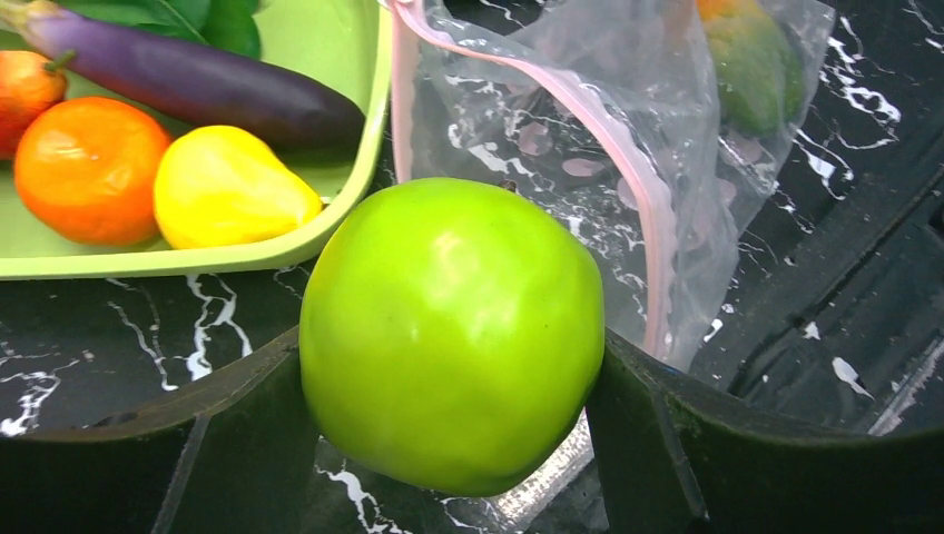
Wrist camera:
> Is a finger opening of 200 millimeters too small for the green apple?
no
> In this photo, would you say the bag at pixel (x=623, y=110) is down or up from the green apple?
up
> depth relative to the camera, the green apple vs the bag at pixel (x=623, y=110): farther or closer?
closer
